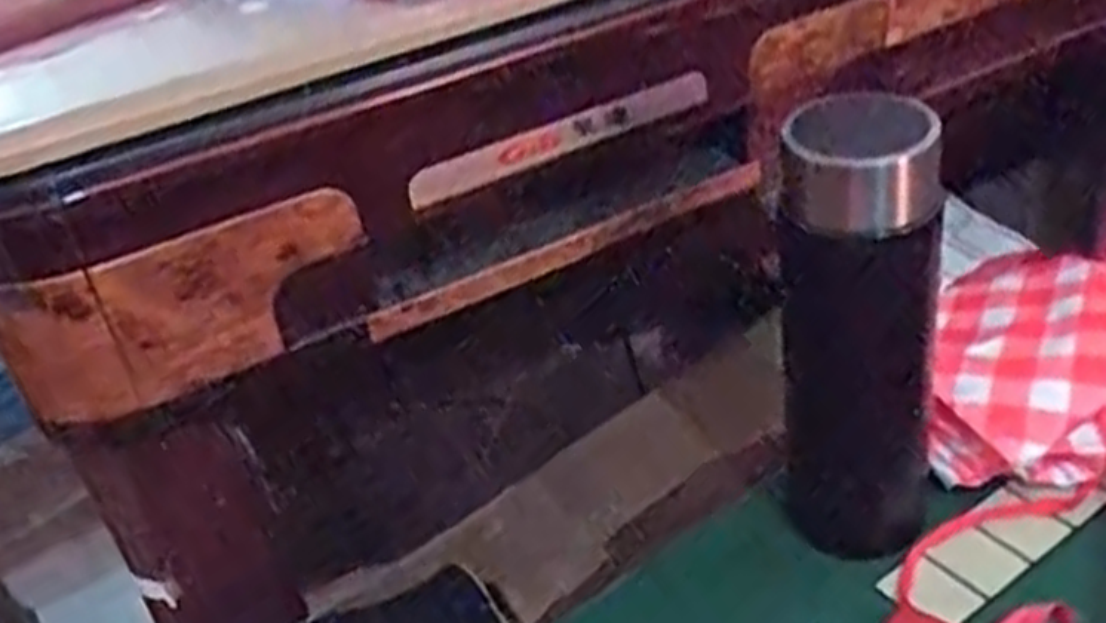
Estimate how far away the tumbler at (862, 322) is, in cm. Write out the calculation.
Edge pixels: (862, 90), (862, 557)
Actual size ≈ 19.9 cm
Apparent size = 557 - 90 = 467 px
Focal length ≈ 1130 px
Distance = focal length × actual size / apparent size = 1130 × 19.9 / 467 = 48.2 cm
